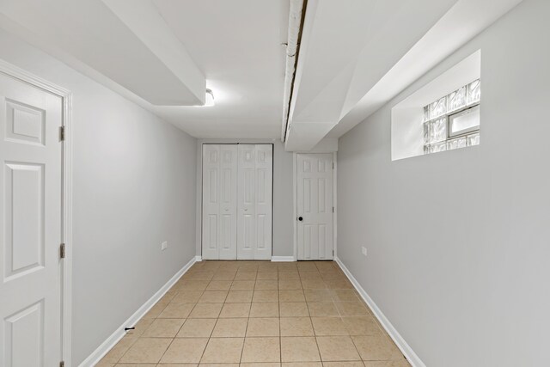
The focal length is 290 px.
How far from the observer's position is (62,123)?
6.74ft

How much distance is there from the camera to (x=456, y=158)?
6.18 ft

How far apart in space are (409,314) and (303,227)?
3268 mm

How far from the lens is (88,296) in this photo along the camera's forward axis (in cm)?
234

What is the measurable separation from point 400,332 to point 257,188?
3618 mm

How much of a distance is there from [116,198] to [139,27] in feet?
6.15

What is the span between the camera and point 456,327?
186 cm

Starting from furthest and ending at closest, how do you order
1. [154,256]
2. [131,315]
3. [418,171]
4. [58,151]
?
[154,256] → [131,315] → [418,171] → [58,151]

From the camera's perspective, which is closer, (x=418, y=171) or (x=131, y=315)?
(x=418, y=171)

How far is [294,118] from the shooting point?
9.04 feet

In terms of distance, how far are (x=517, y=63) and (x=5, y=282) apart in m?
2.95

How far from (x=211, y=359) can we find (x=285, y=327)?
0.85m

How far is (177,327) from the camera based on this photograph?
306cm

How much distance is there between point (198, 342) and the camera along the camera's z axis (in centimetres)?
277

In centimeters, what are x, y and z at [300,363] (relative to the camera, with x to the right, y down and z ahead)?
(21, 152, 243)

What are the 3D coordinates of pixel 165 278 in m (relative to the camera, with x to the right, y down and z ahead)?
(-1.55, 1.33, 4.07)

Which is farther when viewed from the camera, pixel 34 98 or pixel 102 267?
pixel 102 267

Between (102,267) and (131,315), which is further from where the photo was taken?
(131,315)

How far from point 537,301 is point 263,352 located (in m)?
2.09

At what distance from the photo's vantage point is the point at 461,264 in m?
1.83

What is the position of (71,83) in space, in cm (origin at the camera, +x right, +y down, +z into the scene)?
(-151, -74, 214)

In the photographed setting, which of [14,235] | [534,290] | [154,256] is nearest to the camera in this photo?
[534,290]

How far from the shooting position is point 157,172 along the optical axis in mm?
3795
